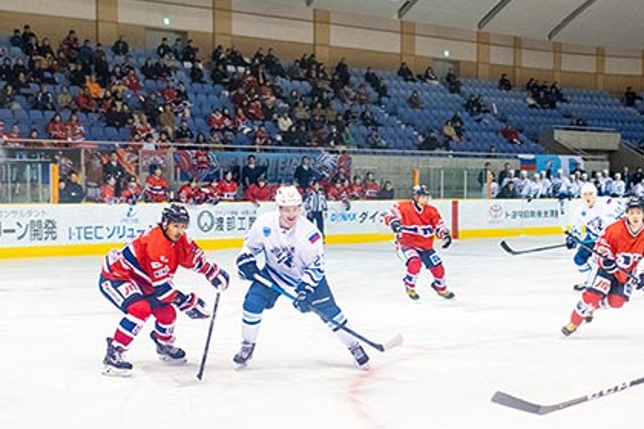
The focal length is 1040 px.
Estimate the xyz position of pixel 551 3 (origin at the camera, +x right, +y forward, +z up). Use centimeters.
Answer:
(659, 2946, 607)

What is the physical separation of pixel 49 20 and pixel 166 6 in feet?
9.60

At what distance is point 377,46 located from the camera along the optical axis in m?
28.9

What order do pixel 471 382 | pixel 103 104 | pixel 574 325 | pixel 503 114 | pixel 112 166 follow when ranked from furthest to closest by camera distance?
1. pixel 503 114
2. pixel 103 104
3. pixel 112 166
4. pixel 574 325
5. pixel 471 382

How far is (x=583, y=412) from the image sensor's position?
551cm

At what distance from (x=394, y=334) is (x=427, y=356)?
117 cm

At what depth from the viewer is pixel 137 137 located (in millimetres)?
19834

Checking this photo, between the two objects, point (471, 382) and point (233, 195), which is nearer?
point (471, 382)

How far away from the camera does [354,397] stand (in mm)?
6033

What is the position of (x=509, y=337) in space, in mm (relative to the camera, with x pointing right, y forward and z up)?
(1523, 8357, -1002)

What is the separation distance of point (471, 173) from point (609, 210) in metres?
10.7

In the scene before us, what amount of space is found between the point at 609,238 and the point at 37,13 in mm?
17325

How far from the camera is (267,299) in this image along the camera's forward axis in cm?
697

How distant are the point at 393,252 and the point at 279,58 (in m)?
10.7

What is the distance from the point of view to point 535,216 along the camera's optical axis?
2248 cm

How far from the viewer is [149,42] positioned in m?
24.7

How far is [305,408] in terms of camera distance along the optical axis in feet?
18.9

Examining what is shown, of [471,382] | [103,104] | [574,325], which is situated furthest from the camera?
[103,104]

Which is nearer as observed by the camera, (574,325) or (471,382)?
(471,382)

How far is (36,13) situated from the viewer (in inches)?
901

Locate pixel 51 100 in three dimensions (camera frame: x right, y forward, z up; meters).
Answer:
(-5.03, 19.82, 2.13)

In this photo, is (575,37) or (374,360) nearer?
(374,360)

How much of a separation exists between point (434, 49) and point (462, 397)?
982 inches
